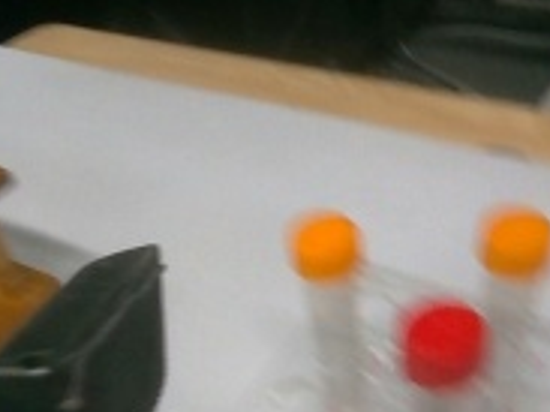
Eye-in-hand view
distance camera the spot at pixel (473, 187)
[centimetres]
The spot at pixel (473, 187) sits about 39.6 cm away.
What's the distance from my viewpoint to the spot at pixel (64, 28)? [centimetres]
I'd estimate 75.4 cm.
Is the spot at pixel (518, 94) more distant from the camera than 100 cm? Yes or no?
Yes.
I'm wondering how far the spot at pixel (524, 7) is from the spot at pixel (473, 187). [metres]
Somewhere around 1.921 m.
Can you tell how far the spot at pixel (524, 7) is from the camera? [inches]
Roughly 82.1 in from the viewpoint.
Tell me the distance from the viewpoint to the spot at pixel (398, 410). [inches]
It's roughly 10.8 in from the lens.
